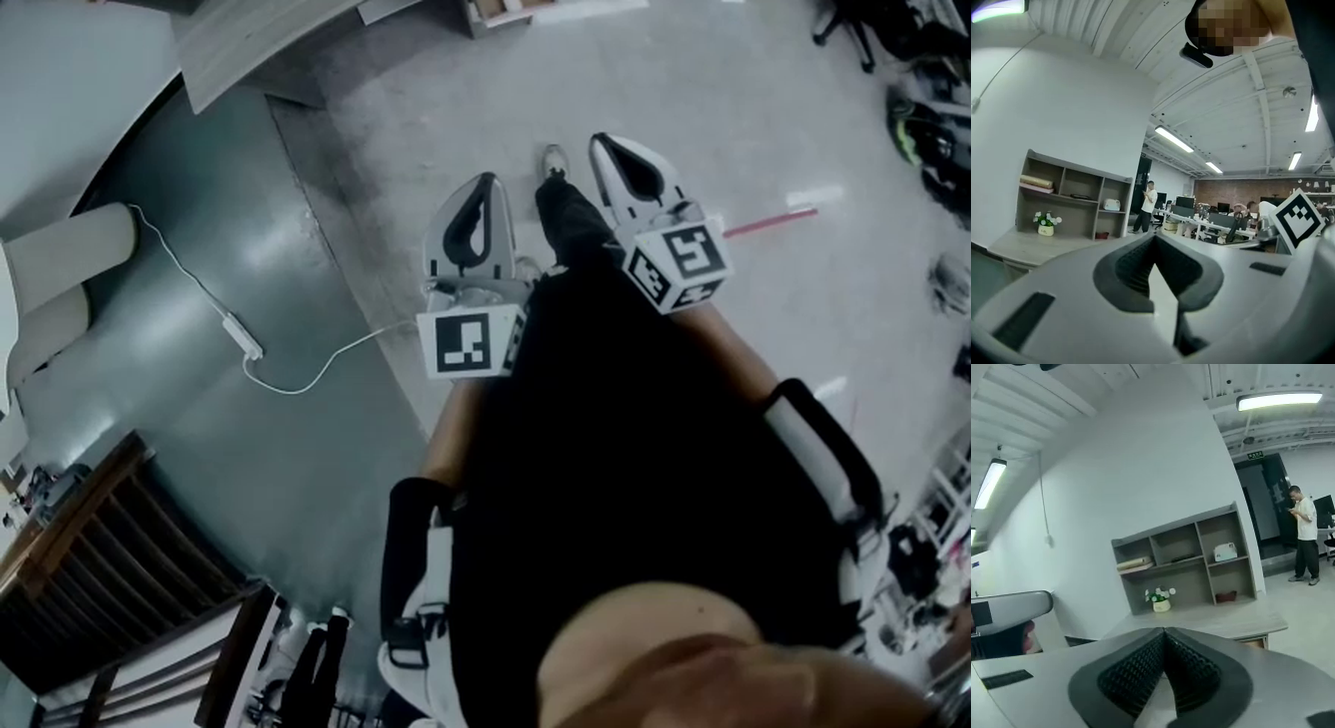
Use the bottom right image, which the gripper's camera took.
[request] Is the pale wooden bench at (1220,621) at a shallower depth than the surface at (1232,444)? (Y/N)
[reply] Y
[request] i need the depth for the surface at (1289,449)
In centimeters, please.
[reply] Somewhere near 205.0 cm.
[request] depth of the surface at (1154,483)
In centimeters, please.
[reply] It's about 101.6 cm away.
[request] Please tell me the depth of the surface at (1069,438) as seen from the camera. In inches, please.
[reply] Estimated at 53.8 in.
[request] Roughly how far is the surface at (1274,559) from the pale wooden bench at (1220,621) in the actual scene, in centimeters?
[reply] About 285.5 cm apart.
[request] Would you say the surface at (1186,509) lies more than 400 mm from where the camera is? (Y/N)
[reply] Y
